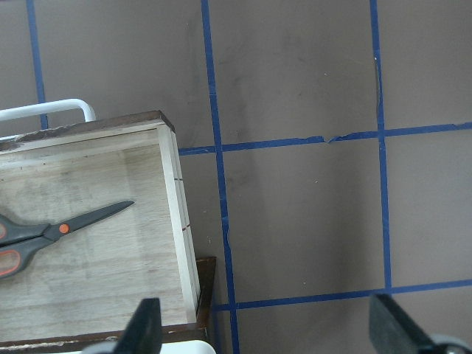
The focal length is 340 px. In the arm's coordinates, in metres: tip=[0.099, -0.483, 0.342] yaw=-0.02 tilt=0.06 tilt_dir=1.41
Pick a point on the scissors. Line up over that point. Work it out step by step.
Scissors: pixel (20, 240)
Where the gripper would land: (244, 208)
Offset right in the picture ≈ -0.252 m
Offset up in the picture ≈ -0.015 m
Picture right, in the arm's axes = (cos(yaw), sin(yaw)) = (cos(-0.02), sin(-0.02)) = (1.000, -0.020)
Picture up, in the arm's axes = (-sin(yaw), cos(yaw)) = (0.020, 1.000)
Move = offset right × picture right + offset up × picture up = -0.252 × (1.000, -0.020) + (-0.015) × (0.020, 1.000) = (-0.252, -0.010) m
Goal = tip + move = (0.099, -0.483) + (-0.252, -0.010) = (-0.153, -0.493) m
Distance to move = √((-0.252)² + (-0.010)²) = 0.252 m
Lined up already (within 0.02 m)? 0.252 ≥ 0.02, so no
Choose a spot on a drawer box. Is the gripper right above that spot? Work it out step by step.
Drawer box: pixel (84, 284)
Where the gripper would land: (244, 208)
Offset right in the picture ≈ -0.185 m
Offset up in the picture ≈ -0.068 m
Picture right, in the arm's axes = (cos(yaw), sin(yaw)) = (cos(-0.02), sin(-0.02)) = (1.000, -0.020)
Picture up, in the arm's axes = (-sin(yaw), cos(yaw)) = (0.020, 1.000)
Move = offset right × picture right + offset up × picture up = -0.185 × (1.000, -0.020) + (-0.068) × (0.020, 1.000) = (-0.186, -0.064) m
Goal = tip + move = (0.099, -0.483) + (-0.186, -0.064) = (-0.087, -0.547) m
Distance to move = √((-0.186)² + (-0.064)²) = 0.197 m
Lined up (within 0.02 m)? 0.197 ≥ 0.02, so no
